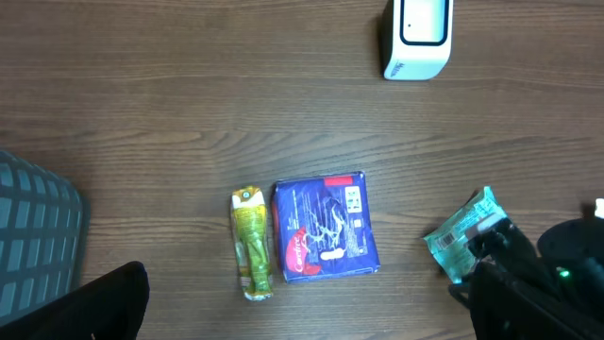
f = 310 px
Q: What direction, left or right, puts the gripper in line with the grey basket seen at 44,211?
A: Left.
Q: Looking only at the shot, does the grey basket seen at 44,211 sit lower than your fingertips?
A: No.
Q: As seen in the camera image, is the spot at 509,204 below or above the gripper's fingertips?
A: Above.
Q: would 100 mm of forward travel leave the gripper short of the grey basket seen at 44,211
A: Yes.
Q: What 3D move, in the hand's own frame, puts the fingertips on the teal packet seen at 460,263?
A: 201 mm to the right / 206 mm down / 229 mm forward.
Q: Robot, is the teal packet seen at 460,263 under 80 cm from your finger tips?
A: Yes.
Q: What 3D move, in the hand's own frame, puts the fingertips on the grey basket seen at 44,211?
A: 266 mm to the left / 102 mm down / 190 mm forward.
